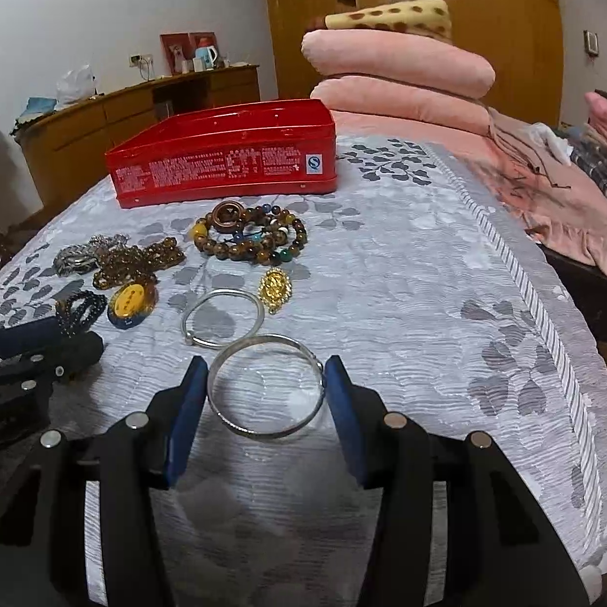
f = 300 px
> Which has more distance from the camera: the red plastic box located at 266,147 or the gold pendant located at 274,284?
red plastic box
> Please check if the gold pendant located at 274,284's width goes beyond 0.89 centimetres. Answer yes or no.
yes
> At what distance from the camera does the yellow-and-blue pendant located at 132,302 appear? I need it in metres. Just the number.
0.179
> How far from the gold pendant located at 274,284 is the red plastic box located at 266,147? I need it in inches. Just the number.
5.8
